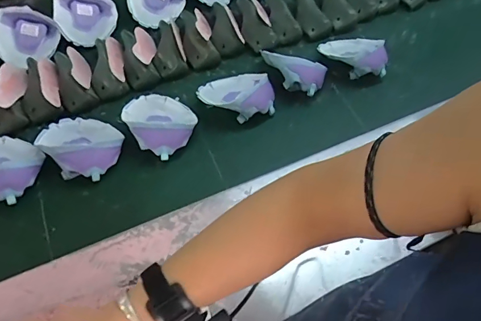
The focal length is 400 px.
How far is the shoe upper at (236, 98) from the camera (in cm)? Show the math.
Edges: (198, 98), (270, 82)
True size ≈ 15.8 cm
Size in pixels = √((270 − 198)² + (98 − 82)²) = 74 px
Depth = focal length × true size / size in pixels = 400 × 15.8 / 74 = 85.4 cm
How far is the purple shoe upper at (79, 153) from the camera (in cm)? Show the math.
Edges: (33, 142), (123, 142)
True size ≈ 16.8 cm
Size in pixels = 123 − 33 = 90 px
Depth = focal length × true size / size in pixels = 400 × 16.8 / 90 = 74.7 cm
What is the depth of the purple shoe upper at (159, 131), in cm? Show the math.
Edges: (141, 95), (183, 146)
True size ≈ 13.2 cm
Size in pixels = √((183 − 141)² + (146 − 95)²) = 66 px
Depth = focal length × true size / size in pixels = 400 × 13.2 / 66 = 80.0 cm
